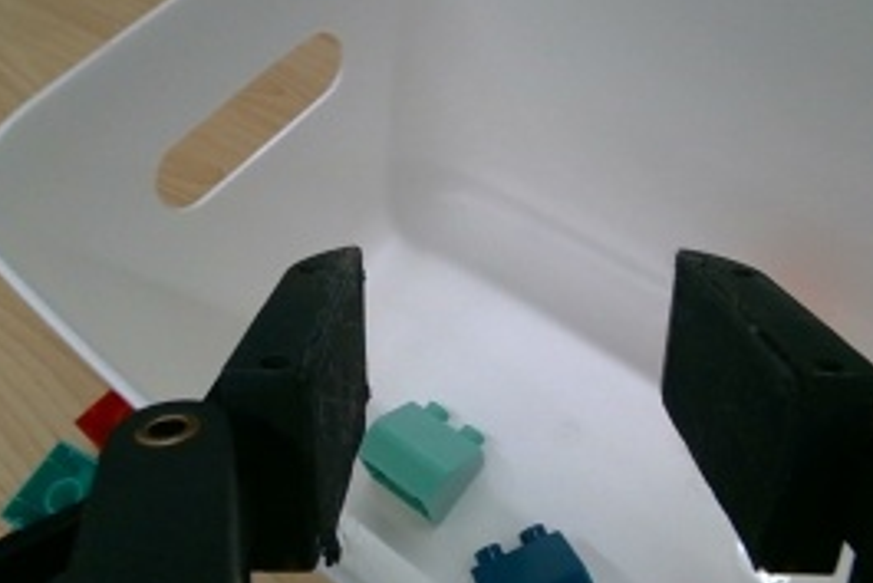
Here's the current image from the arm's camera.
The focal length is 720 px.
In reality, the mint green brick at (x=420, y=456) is 1.5 inches wide.
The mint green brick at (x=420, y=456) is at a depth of 9.6 inches.
